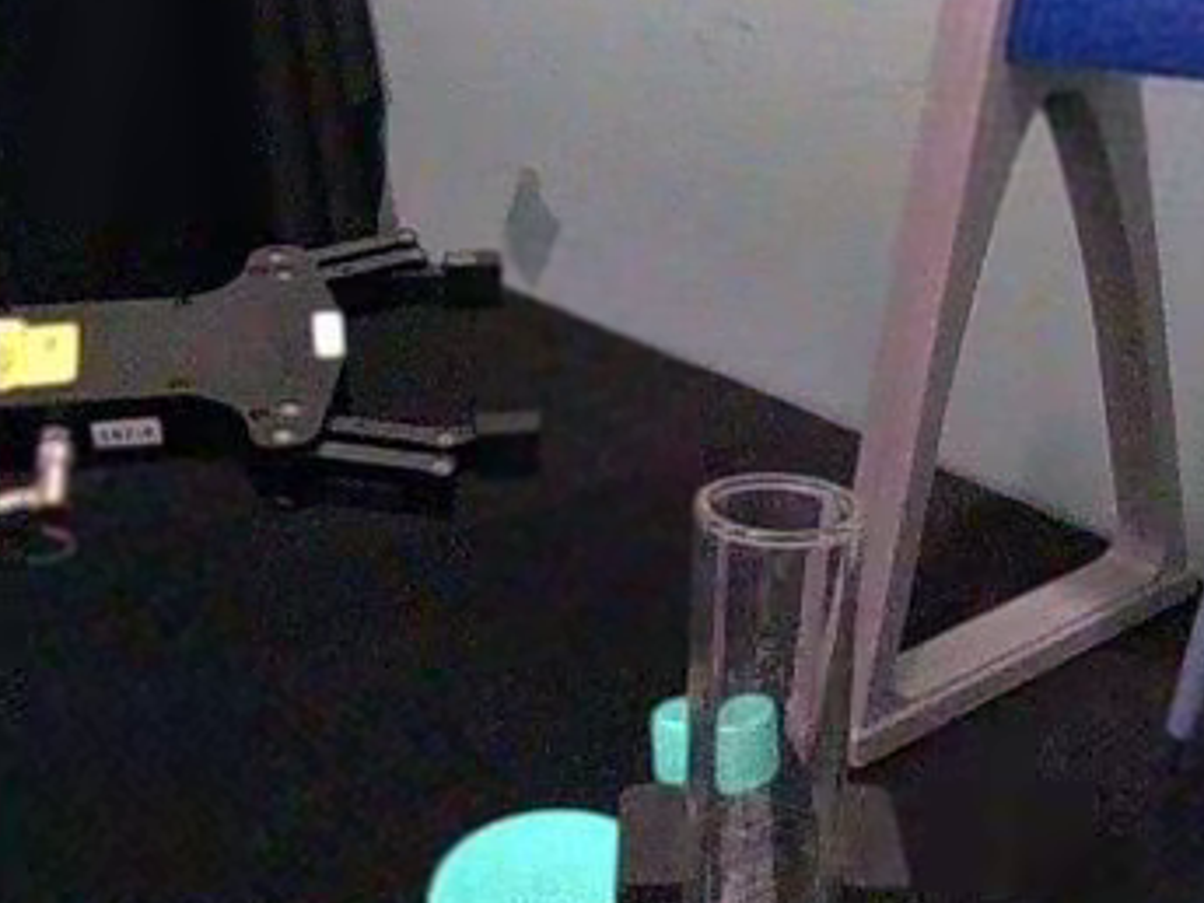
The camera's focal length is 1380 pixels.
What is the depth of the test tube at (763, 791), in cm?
13.7
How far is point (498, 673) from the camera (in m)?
0.471
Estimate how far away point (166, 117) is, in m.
0.958
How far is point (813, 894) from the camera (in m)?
0.142
